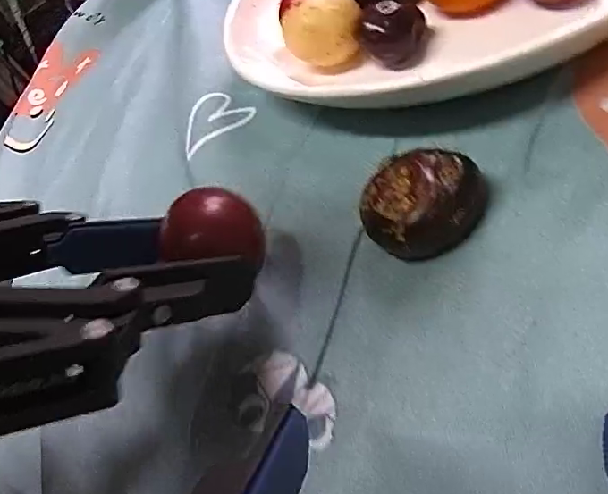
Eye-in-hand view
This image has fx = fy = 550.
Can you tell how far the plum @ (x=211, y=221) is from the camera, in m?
0.179 meters
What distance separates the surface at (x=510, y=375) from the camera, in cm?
14.9 centimeters
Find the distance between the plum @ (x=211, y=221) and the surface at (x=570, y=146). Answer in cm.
12.6 centimeters
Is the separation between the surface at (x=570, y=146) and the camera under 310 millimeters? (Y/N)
Y
